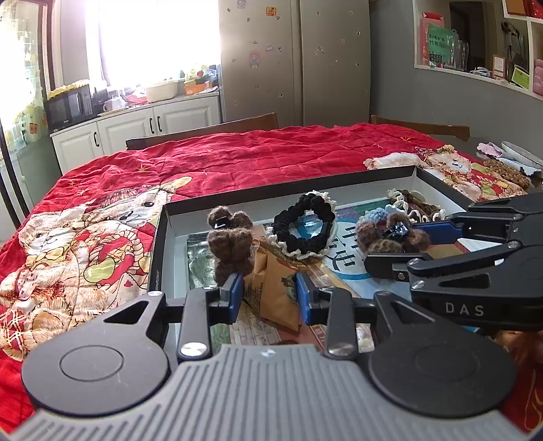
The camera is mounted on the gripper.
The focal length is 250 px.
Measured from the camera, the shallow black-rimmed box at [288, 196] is 26.2 cm away.
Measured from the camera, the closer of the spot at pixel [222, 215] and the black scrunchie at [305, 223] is the spot at pixel [222, 215].
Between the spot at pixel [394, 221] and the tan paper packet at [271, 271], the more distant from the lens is the spot at pixel [394, 221].
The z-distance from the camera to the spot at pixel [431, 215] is 24.3 cm.
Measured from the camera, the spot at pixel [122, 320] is 7.5 cm away.
